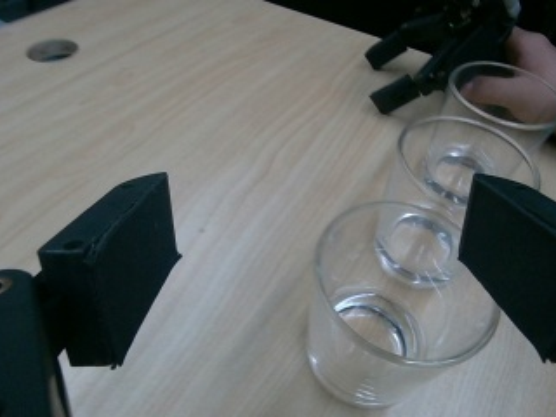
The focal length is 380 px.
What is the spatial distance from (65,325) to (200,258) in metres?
0.177

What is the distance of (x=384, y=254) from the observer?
0.710 ft

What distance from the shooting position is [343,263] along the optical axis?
202 mm

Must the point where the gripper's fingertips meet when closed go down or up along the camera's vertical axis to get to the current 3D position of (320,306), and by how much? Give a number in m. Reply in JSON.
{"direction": "down", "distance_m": 0.044}

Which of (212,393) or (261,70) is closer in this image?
(212,393)

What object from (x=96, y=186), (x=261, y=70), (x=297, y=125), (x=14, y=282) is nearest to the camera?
(x=14, y=282)

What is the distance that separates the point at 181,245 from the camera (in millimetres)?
254

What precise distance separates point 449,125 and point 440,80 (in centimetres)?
10.6

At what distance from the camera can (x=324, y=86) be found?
0.391 m

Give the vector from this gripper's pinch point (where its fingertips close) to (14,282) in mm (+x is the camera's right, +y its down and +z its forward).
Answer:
(-57, 18, -38)

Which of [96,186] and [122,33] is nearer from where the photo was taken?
[96,186]

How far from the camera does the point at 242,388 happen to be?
0.645 feet

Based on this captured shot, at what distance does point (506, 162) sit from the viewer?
0.212 meters

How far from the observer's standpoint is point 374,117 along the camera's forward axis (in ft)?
1.171

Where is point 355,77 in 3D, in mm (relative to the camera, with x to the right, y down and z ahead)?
(84, -142, 403)

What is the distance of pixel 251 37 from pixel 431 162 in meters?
0.295

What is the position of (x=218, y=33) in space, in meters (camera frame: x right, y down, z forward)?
(-0.069, -0.204, 0.443)

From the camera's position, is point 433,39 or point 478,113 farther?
point 433,39

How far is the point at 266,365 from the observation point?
20.5 cm

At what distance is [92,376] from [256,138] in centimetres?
21.2

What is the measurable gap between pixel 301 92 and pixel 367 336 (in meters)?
0.252

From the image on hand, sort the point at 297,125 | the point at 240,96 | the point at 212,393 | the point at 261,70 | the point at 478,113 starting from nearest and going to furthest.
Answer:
the point at 212,393
the point at 478,113
the point at 297,125
the point at 240,96
the point at 261,70

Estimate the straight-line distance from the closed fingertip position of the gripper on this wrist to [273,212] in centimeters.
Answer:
16.8

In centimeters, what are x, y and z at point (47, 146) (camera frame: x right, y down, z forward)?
(-18.6, -5.0, 31.3)

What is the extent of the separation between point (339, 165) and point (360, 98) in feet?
0.344

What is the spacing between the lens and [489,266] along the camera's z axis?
89 mm

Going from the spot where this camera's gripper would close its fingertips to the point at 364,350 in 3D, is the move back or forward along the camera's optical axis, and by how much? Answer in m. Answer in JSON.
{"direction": "forward", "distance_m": 0.026}
